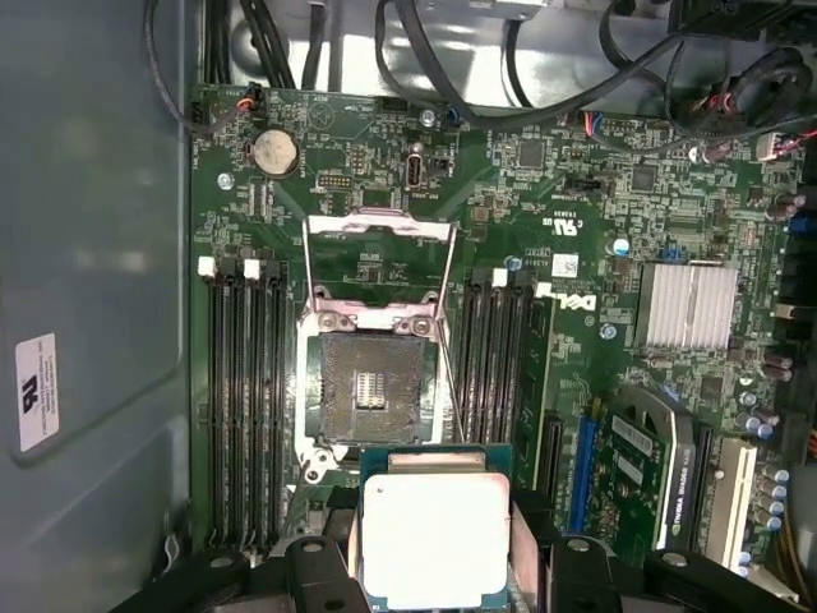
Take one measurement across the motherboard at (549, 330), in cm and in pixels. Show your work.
Physical span ≈ 30.5 cm
Opposite edges: (191, 317), (774, 339)
Apparent span = √((774 − 191)² + (339 − 317)²) = 583 px
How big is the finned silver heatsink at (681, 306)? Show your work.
Physical span ≈ 4.7 cm
Opposite edges: (640, 304), (731, 309)
Apparent span = √((731 − 640)² + (309 − 304)²) = 91 px
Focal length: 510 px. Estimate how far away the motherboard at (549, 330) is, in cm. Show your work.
Distance from the camera = focal length × physical span / apparent span = 510 × 30.5 / 583 = 26.7 cm
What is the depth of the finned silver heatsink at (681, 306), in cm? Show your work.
Distance from the camera = focal length × physical span / apparent span = 510 × 4.7 / 91 = 26.3 cm
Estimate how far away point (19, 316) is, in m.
0.131
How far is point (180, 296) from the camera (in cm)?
24.1
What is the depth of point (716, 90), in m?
0.243
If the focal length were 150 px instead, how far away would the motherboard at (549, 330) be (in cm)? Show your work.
Distance from the camera = focal length × physical span / apparent span = 150 × 30.5 / 583 = 7.8 cm
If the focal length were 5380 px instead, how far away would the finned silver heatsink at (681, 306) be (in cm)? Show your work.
Distance from the camera = focal length × physical span / apparent span = 5380 × 4.7 / 91 = 277.9 cm
